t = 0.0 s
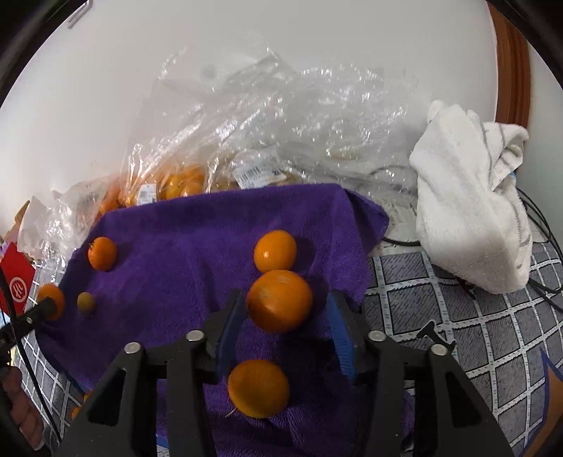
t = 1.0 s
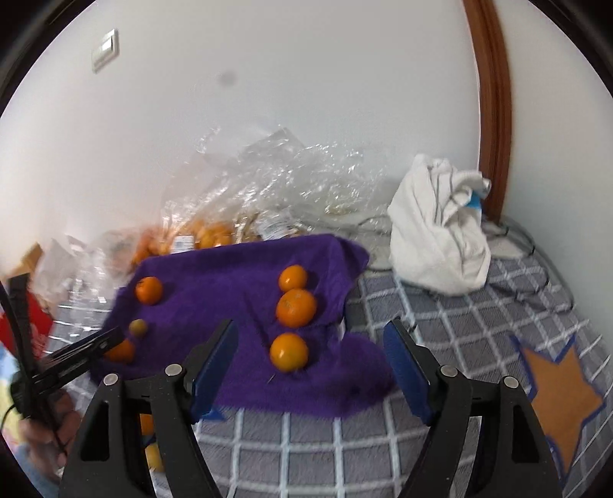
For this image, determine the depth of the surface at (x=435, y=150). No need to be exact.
40 cm
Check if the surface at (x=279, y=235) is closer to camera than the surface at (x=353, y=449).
no
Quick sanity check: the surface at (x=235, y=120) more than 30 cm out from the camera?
yes
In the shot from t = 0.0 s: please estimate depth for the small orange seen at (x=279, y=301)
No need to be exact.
12 cm
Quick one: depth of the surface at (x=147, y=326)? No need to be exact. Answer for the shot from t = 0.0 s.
15 cm
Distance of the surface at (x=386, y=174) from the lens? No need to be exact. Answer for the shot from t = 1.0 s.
36 cm
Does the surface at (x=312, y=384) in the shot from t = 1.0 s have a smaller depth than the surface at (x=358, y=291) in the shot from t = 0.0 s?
no
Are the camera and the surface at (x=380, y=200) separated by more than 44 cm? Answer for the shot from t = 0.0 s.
no
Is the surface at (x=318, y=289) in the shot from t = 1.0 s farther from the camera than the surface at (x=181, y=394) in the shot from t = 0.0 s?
yes
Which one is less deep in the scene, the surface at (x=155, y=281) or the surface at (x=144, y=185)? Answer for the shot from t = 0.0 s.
the surface at (x=155, y=281)
